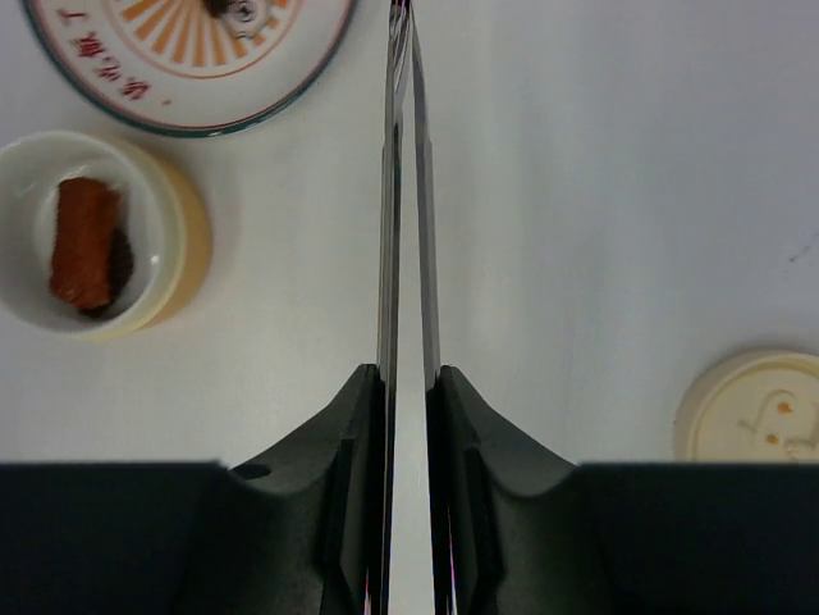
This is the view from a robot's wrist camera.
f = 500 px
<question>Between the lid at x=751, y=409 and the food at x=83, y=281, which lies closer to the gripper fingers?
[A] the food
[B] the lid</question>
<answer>[A]</answer>
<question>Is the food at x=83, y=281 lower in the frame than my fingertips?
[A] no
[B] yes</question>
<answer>[A]</answer>
